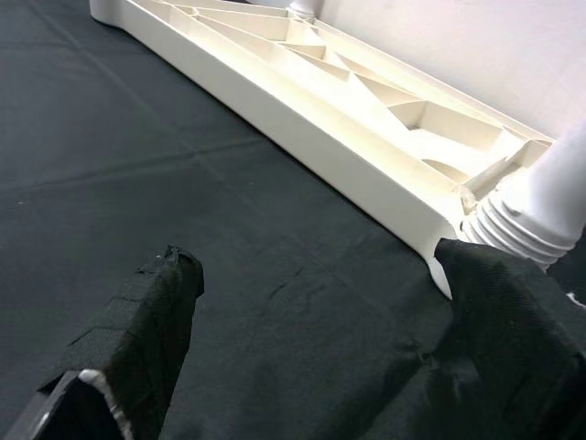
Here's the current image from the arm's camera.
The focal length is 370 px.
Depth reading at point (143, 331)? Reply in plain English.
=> In camera coordinates, point (143, 331) has a depth of 3 in.
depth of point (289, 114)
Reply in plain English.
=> The range from the camera to point (289, 114) is 12 in.
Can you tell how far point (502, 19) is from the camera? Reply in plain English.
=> As far as I can tell, point (502, 19) is 20 in from the camera.
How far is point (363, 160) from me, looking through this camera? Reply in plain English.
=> Measured from the camera, point (363, 160) is 11 in away.
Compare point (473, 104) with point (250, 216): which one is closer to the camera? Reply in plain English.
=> Weighing point (473, 104) against point (250, 216) for camera distance, the nearer is point (250, 216).
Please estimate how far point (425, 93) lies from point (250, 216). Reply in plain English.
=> A string stretched from point (425, 93) to point (250, 216) would measure 16 in.
